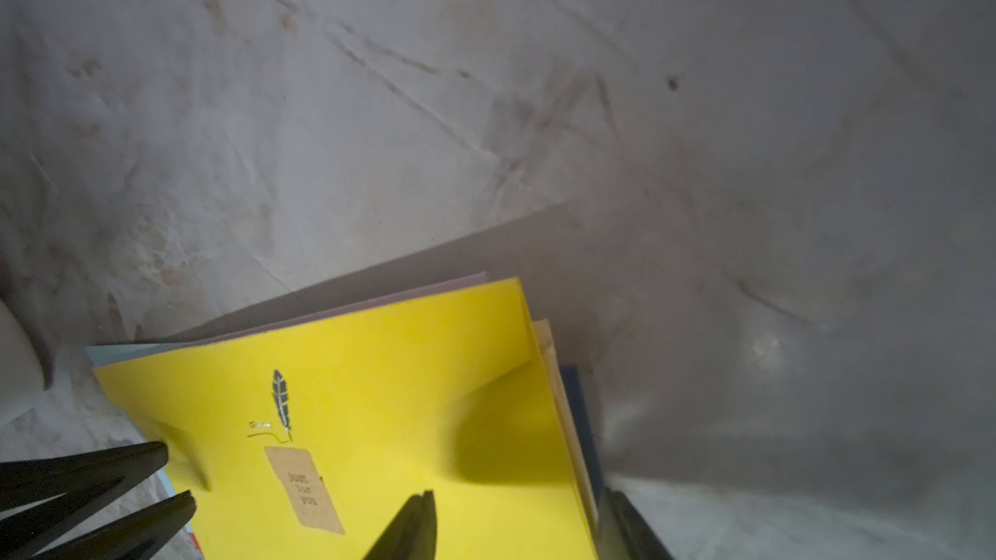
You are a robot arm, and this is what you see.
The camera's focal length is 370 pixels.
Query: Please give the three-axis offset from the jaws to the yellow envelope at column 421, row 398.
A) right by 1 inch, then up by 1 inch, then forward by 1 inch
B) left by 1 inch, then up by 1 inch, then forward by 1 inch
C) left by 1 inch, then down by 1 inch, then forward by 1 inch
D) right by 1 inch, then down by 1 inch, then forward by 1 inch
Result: B
